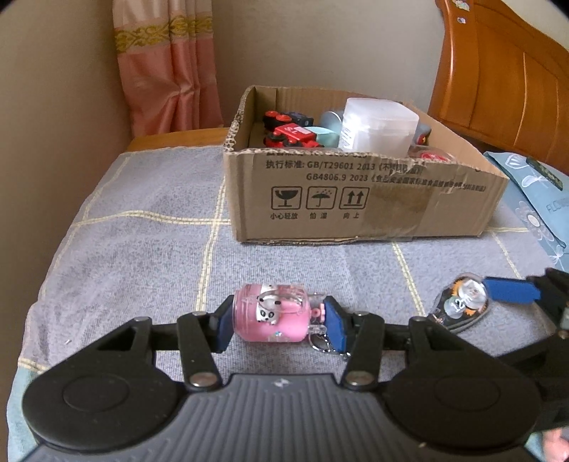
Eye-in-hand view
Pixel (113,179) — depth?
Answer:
26.6 centimetres
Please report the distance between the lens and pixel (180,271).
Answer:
18.1 centimetres
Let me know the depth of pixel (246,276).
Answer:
18.3 centimetres
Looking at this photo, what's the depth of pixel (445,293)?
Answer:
16.6 centimetres
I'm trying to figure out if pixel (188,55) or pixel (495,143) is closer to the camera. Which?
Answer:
pixel (188,55)
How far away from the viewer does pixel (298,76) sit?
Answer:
75.5 centimetres
